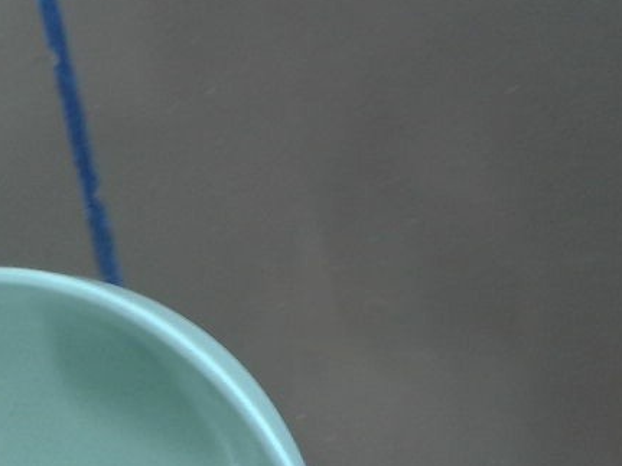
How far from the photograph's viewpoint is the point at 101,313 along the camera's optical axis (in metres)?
0.18

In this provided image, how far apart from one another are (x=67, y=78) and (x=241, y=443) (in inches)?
6.32

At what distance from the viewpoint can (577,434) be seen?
21.3 centimetres

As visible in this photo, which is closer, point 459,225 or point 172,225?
point 459,225

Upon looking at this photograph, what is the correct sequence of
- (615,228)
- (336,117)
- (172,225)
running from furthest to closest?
(172,225)
(336,117)
(615,228)

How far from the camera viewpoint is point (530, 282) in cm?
21.2

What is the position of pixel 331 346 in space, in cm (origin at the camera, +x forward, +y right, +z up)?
(23.6, 0.7, -4.0)

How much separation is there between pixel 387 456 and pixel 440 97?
12.2 centimetres

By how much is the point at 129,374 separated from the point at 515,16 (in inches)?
6.17

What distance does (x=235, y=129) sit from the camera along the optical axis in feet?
0.78

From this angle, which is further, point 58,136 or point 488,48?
point 58,136

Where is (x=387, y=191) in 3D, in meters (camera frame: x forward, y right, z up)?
(0.223, 0.025, 0.014)

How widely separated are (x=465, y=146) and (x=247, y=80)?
7.9 cm

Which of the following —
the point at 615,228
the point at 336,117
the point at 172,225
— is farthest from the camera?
the point at 172,225

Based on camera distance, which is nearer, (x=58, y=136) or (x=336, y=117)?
(x=336, y=117)

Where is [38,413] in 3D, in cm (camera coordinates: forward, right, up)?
(19.2, -7.9, -5.2)

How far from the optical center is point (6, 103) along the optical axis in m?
0.27

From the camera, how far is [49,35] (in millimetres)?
261

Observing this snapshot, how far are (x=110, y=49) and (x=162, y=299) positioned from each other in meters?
0.10

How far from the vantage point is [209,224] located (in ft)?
0.81

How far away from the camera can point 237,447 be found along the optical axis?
193 millimetres

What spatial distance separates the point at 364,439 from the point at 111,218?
0.13 meters

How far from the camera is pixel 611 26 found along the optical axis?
0.20 m
